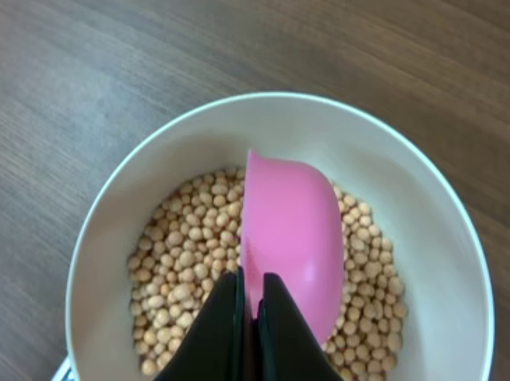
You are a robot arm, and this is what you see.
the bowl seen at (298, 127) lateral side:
Right
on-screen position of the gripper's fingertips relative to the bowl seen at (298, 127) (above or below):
Below
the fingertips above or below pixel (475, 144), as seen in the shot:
Below
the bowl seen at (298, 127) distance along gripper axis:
5 inches
